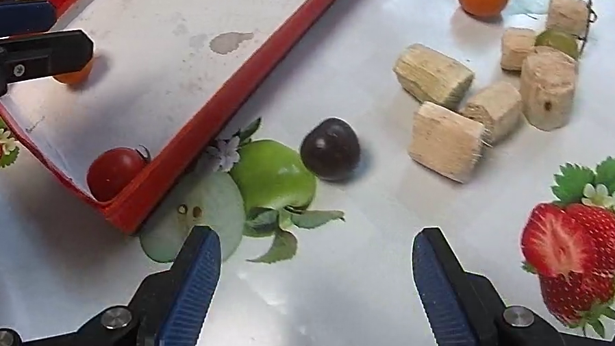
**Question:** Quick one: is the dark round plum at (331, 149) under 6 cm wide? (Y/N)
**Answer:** Y.

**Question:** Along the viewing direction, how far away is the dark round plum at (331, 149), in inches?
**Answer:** 7 in.

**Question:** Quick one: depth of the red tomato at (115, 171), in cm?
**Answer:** 19 cm.

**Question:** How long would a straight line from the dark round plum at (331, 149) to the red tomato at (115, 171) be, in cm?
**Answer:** 10 cm.

